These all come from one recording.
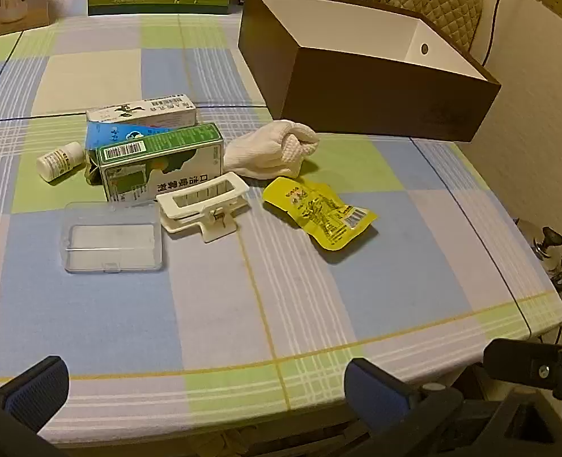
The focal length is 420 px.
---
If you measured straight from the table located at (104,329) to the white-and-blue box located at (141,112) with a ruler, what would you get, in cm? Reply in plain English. Roughly 26.7 centimetres.
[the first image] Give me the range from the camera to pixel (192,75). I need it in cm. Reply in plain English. Depth: 58.0 centimetres.
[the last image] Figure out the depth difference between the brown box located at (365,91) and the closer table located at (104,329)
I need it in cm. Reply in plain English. Approximately 21.4 centimetres.
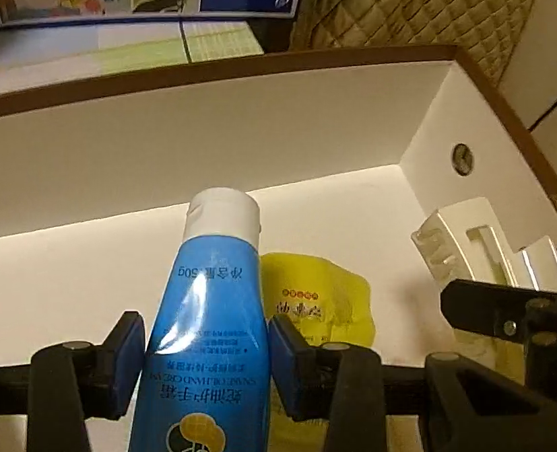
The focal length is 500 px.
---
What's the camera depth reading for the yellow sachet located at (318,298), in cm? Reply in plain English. 27.7 centimetres or so.
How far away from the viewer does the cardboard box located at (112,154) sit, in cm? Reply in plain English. 25.2 centimetres from the camera.
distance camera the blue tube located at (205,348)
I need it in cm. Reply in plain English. I'd say 14.0 centimetres.
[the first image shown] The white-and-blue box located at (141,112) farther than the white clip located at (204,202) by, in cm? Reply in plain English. The white-and-blue box located at (141,112) sits 8.1 centimetres further back.
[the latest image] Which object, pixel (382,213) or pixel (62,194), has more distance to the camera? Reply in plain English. Pixel (382,213) lies farther out.
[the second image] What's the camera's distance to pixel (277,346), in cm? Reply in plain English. About 13.3 centimetres from the camera.
